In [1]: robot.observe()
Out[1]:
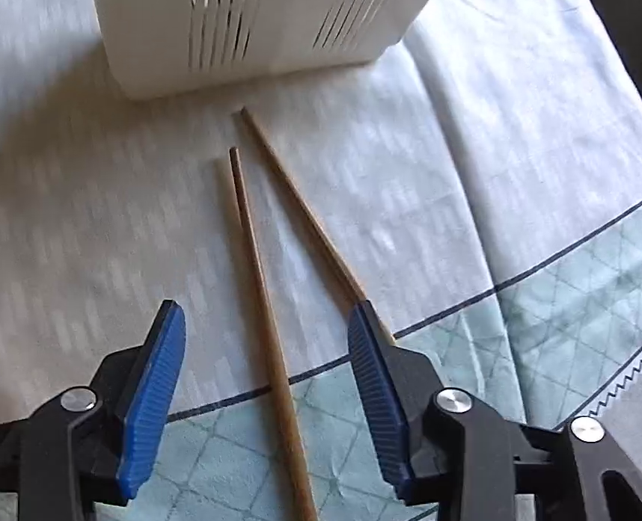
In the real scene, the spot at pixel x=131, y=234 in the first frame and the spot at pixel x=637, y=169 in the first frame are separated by 316 mm, point to point.
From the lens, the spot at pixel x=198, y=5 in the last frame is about 127 mm away.
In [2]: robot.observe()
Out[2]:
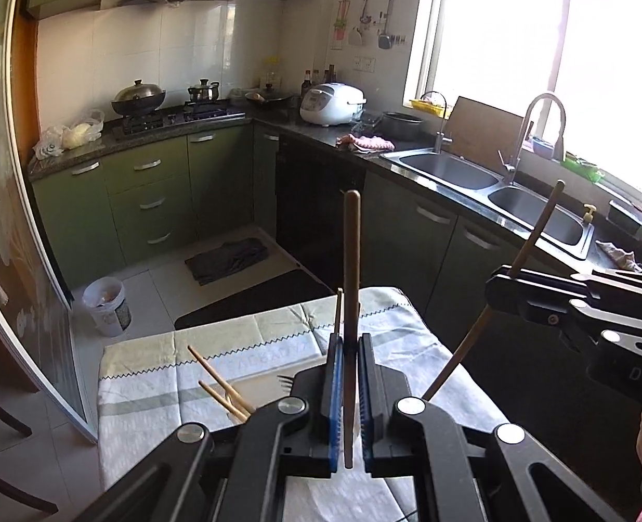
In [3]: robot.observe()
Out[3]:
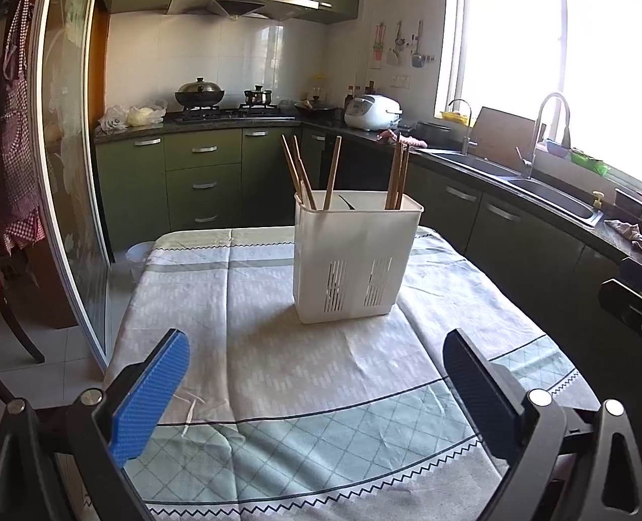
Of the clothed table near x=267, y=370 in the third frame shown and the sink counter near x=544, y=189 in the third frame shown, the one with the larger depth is the sink counter.
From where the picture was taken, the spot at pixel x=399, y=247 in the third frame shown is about 356 mm away.
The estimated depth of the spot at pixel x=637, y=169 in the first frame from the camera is 264 mm.
